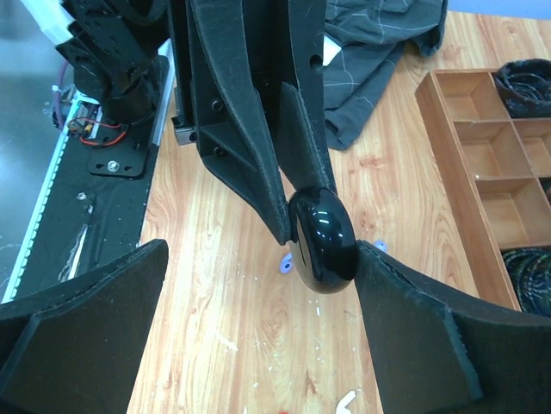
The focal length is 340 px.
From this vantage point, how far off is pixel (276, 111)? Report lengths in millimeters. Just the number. 177
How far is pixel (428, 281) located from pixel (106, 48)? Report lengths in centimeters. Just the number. 30
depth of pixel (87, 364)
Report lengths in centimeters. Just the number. 9
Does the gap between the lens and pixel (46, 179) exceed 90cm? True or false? false
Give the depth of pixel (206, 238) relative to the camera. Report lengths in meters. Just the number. 0.40
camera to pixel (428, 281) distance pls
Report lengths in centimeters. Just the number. 10
